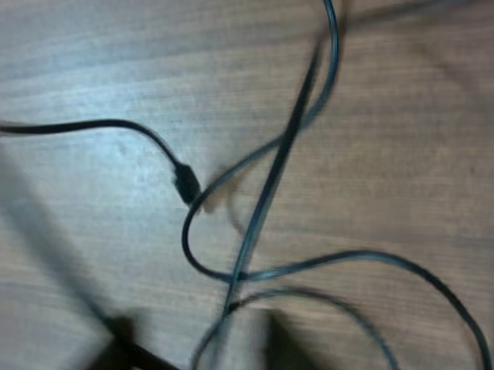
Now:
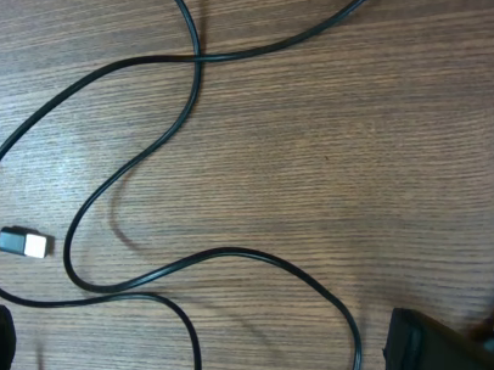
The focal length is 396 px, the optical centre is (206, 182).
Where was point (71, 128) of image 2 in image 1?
[194, 116]
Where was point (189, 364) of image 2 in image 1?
hidden
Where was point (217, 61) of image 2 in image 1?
[355, 57]
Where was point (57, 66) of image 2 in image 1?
[187, 55]
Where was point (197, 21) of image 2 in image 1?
[338, 15]
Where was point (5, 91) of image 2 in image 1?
[135, 77]
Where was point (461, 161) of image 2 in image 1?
out of view
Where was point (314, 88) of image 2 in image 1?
[466, 92]
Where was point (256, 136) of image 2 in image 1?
[390, 140]
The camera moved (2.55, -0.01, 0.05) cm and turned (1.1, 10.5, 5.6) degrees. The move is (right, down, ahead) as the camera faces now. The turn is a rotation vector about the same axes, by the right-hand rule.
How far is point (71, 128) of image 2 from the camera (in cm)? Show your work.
Same point in image 1: (194, 116)
Lens distortion: small
With the camera's turn undone = (194, 116) rotated by (-1.1, -10.5, -5.6) degrees = (114, 127)
Shift in x = 114 − 71 = 43 px
Pixels from centre = 114 − 206 = -92 px
Depth = (focal length × move right − pixels from centre × move ahead) ÷ shift = (396 × 2.55 − (-92) × 0.05) ÷ 43 = (1009.8 − (-4.6)) ÷ 43 = 1014.4 ÷ 43 = 23.6 cm
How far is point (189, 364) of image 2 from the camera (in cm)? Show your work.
Same point in image 1: hidden, so can't triangulate
Estimated depth ≈ 21.8 cm
